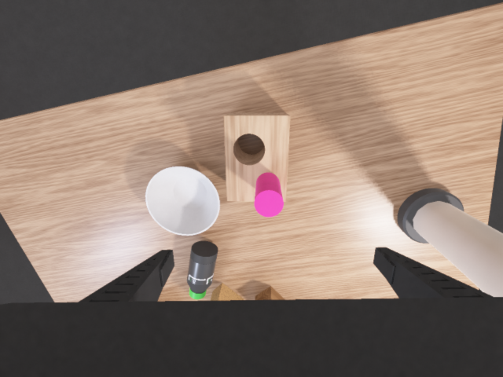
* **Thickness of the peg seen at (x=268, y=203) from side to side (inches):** 1.2
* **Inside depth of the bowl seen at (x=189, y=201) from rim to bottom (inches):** 1.5
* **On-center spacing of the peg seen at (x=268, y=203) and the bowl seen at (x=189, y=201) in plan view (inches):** 5.1
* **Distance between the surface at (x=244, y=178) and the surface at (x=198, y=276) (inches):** 7.7
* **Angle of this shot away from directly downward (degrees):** 20
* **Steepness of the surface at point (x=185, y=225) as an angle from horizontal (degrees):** 59
